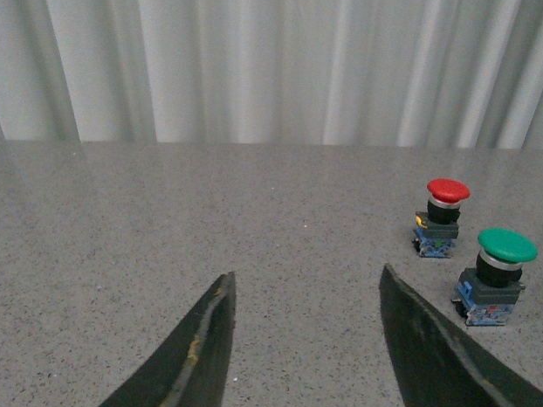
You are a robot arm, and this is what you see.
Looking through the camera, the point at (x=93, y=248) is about 15 inches away.
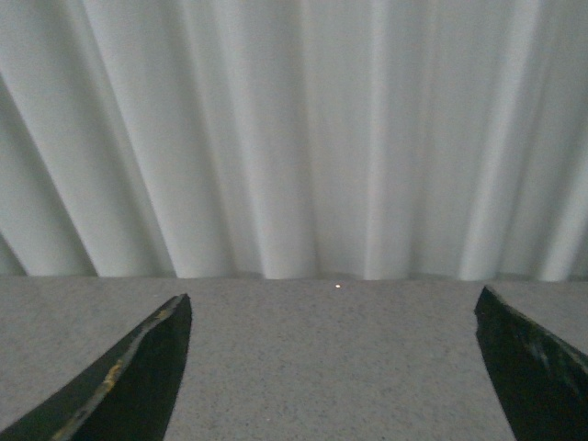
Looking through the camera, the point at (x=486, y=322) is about 4 inches away.
